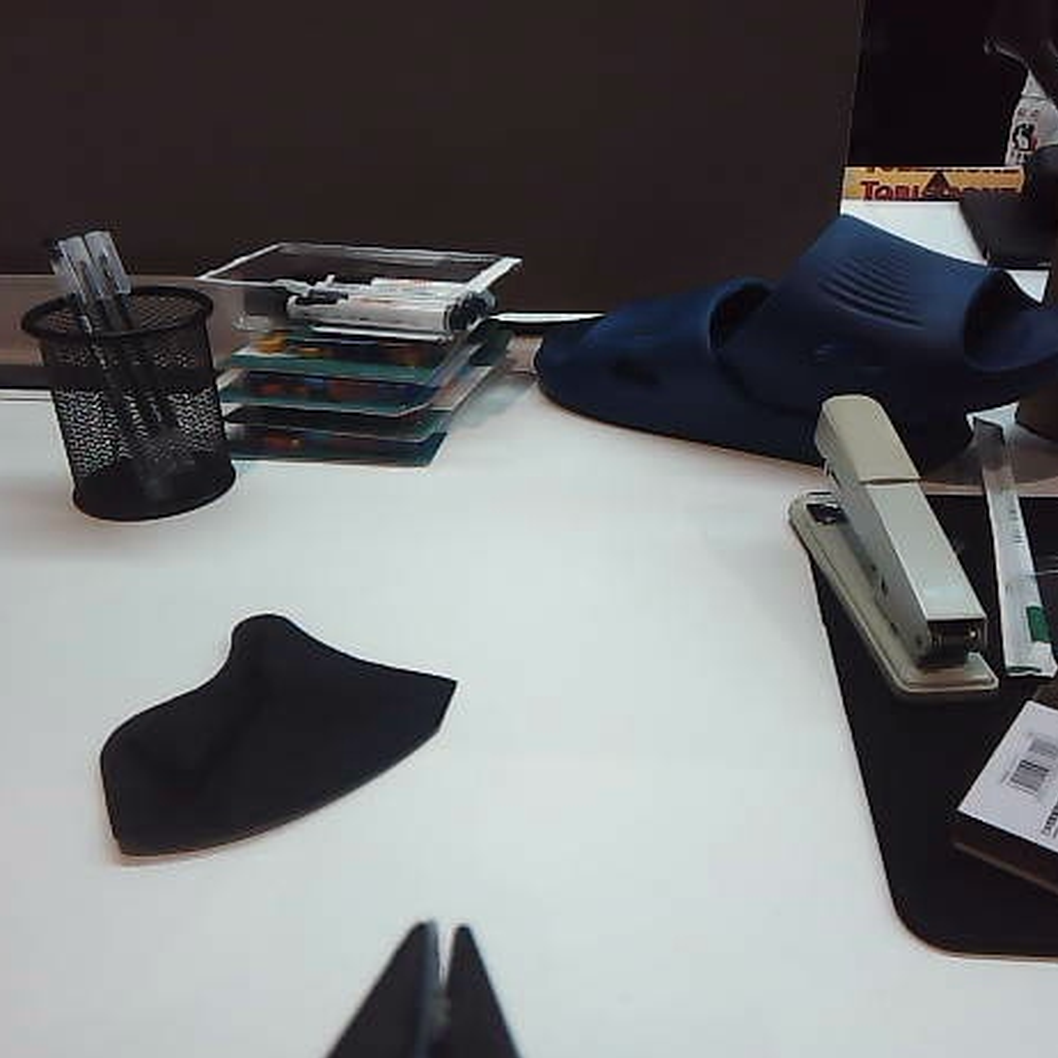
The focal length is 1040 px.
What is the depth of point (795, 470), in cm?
57.2
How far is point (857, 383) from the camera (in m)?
0.541
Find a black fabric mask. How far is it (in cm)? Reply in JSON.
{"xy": [298, 720], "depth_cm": 38.1}
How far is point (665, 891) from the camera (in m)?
0.313
